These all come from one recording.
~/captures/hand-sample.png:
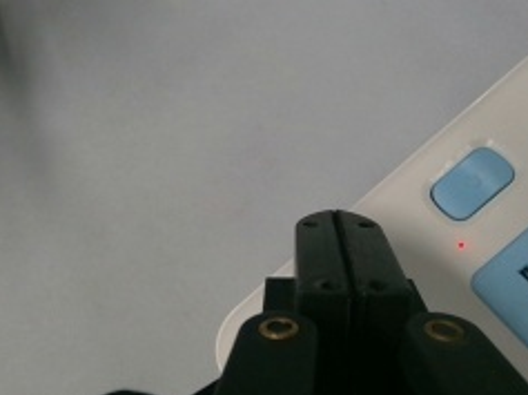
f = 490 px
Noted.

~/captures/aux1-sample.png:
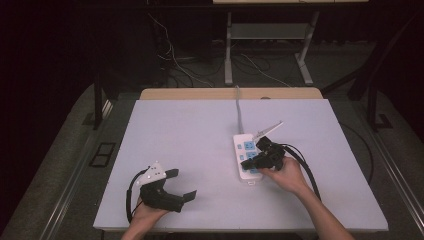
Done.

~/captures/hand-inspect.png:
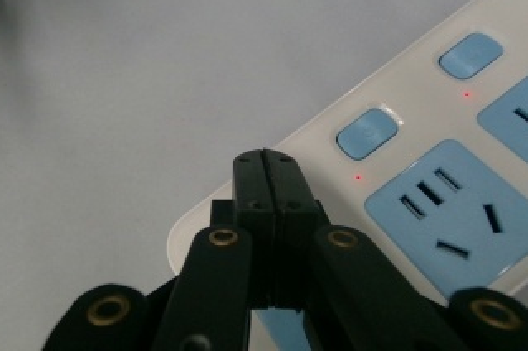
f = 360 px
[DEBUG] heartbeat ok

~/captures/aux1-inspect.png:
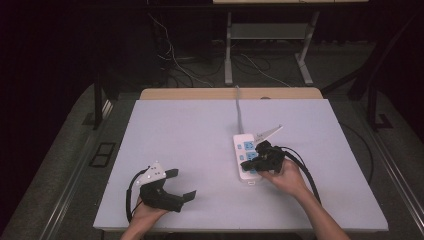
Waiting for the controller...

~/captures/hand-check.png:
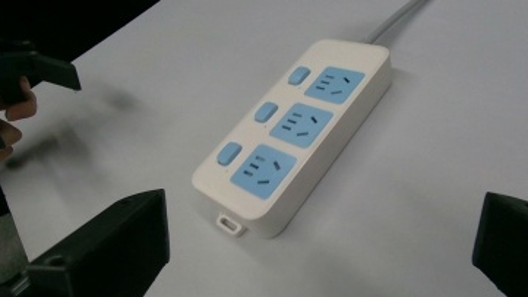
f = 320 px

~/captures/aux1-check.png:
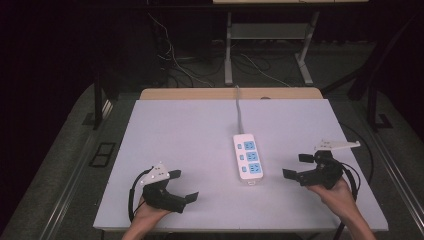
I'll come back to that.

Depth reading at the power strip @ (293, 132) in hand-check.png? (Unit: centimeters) About 21.5 cm.
